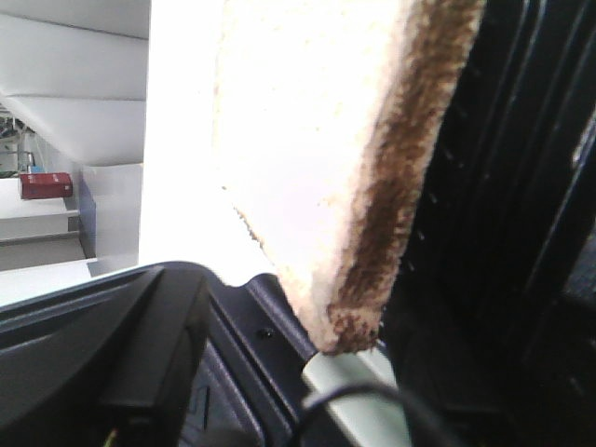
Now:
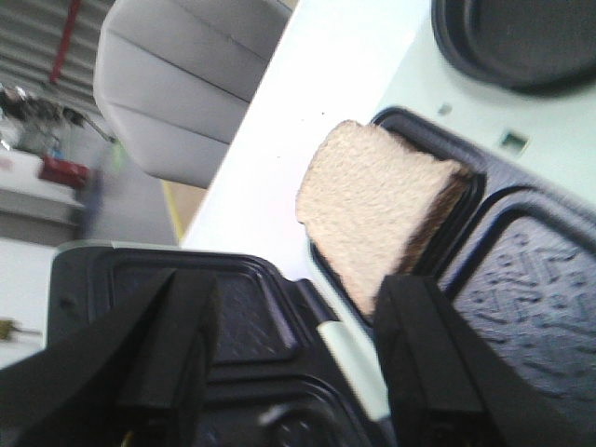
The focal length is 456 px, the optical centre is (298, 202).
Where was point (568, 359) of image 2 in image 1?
out of view
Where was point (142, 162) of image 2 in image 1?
[76, 154]
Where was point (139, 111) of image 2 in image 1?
[51, 95]
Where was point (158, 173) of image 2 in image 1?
[101, 160]
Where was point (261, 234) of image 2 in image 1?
[212, 203]
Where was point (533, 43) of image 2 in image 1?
out of view
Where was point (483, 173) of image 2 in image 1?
out of view
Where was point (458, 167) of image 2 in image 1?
out of view
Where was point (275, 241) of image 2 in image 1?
[230, 208]
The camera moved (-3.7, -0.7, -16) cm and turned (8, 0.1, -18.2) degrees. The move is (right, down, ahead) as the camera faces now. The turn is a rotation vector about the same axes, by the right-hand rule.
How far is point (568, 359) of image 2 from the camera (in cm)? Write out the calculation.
In image 1: out of view, so can't triangulate
Depth ~ 21.0 cm
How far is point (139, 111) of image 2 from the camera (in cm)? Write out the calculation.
In image 1: (51, 95)
Lens distortion: small
With the camera's turn undone = (51, 95) rotated by (-8, -0.1, 18.2) degrees = (93, 90)
Shift in x = 93 - 139 = -46 px
Pixels from centre = 93 - 298 = -205 px
Depth = (focal length * move right - pixels from centre * move ahead) / shift = (456 * (-3.7) - (-205) * (-16)) / (-46) = (-1687.2 - 3280) / (-46) = -4967.2 / (-46) = 108.0 cm
